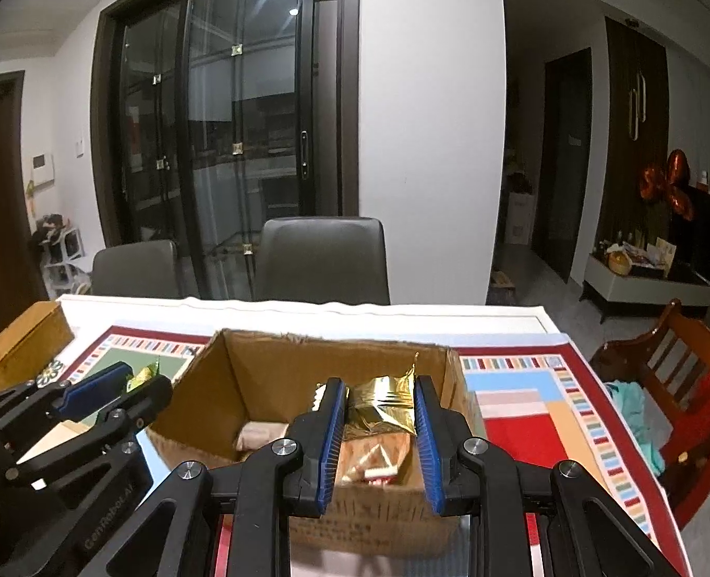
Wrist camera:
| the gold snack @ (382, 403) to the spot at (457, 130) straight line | 1.27 m |
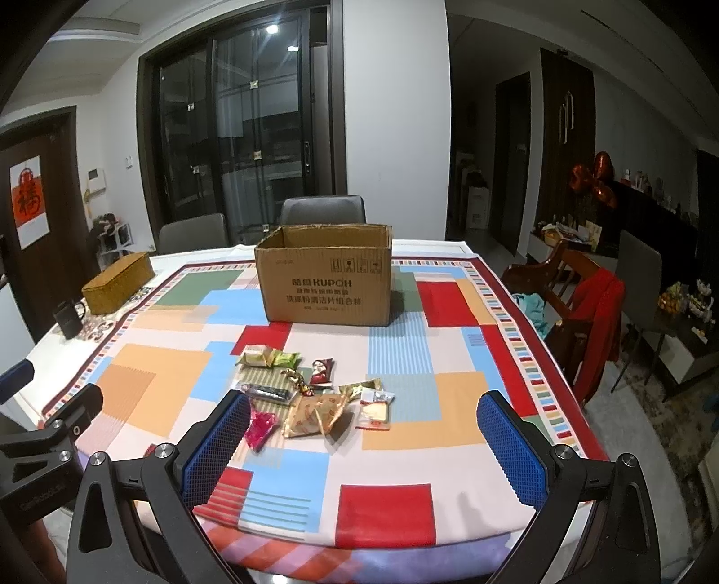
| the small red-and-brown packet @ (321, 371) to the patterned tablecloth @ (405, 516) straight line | 0.23 m |
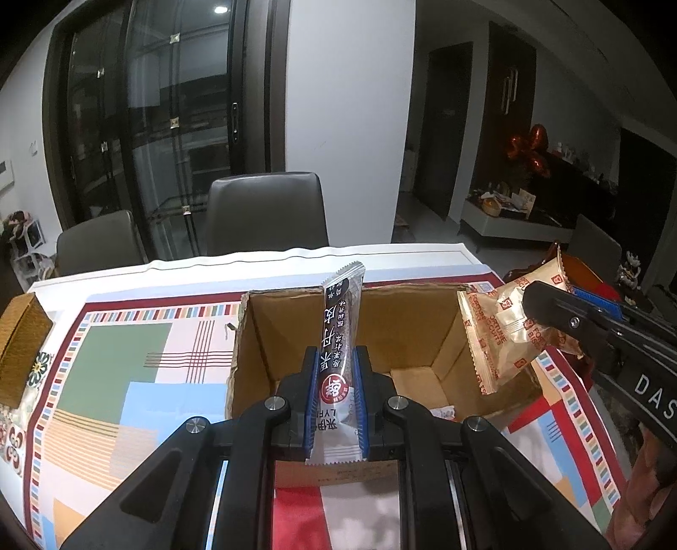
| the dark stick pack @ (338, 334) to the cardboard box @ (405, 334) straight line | 0.18 m |
